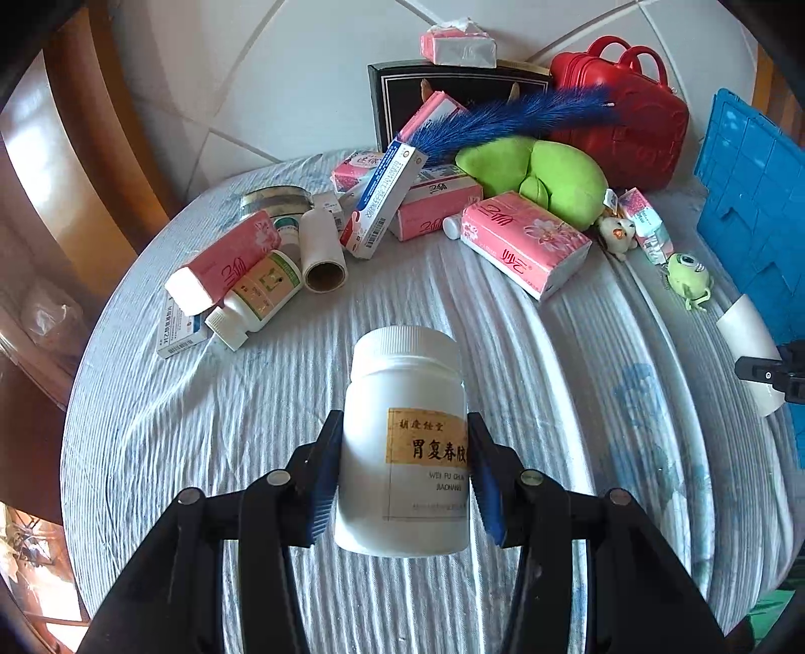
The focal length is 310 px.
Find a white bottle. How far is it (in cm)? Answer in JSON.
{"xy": [403, 480], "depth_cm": 8.3}
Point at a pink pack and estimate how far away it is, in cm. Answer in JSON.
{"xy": [512, 232], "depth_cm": 27.1}
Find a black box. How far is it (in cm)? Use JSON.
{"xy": [395, 82], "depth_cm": 31.4}
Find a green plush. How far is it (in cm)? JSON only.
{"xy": [574, 180], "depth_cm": 29.0}
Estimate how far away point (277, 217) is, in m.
0.342
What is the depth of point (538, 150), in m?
0.304
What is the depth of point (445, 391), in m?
0.101
